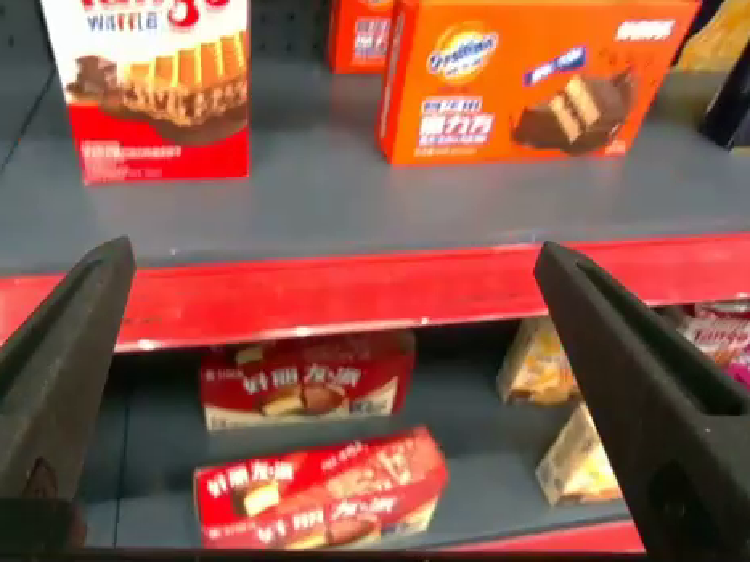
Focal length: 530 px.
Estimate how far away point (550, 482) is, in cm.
58.7
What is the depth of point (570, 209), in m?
0.298
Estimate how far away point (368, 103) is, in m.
0.417
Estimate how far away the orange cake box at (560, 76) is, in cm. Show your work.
Physical span ≈ 17.4 cm
Endpoints: (385, 72), (662, 79)
Apparent span = √((662 - 385)² + (79 - 72)²) = 277 px
Depth = focal length × physical span / apparent span = 530 × 17.4 / 277 = 33.3 cm
